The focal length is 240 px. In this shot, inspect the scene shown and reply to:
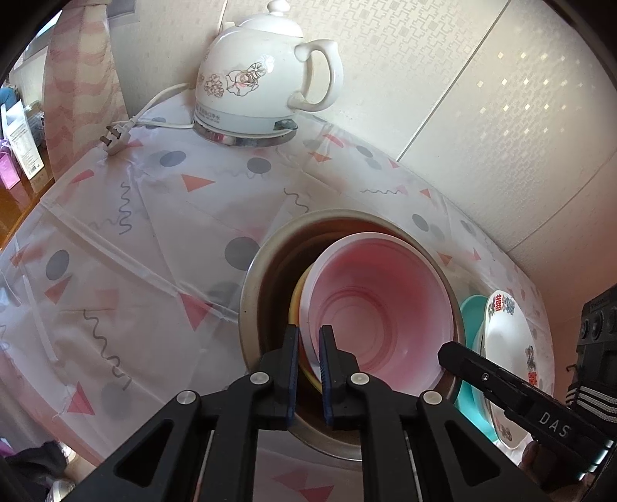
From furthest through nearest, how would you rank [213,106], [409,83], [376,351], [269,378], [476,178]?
[476,178] → [409,83] → [213,106] → [376,351] → [269,378]

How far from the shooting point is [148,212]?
6.88 inches

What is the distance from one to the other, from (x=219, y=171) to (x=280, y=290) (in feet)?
0.53

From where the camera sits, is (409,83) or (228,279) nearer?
(228,279)

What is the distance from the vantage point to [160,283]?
0.15 meters

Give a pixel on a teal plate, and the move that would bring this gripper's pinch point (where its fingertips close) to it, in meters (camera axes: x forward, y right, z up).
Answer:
(469, 313), offset (0.114, 0.204, -0.020)

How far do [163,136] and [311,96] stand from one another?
245 mm

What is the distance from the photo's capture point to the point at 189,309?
0.499 feet

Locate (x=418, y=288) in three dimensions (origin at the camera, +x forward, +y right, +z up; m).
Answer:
(0.166, 0.085, -0.014)

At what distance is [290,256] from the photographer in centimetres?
14.8

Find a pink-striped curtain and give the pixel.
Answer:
(83,89)

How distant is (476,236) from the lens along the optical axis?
365 mm

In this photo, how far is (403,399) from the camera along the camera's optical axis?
7.0 centimetres

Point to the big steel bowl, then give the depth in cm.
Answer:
[251,294], 12.2 cm

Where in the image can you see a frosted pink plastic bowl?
[378, 301]

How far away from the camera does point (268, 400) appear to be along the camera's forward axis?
7.1cm

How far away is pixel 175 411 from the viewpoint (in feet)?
0.19

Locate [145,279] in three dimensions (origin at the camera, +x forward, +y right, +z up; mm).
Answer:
(149, -122, -8)

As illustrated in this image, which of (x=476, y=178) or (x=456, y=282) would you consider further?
(x=476, y=178)

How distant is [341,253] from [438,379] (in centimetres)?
11.1

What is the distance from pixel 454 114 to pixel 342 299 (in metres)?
0.36
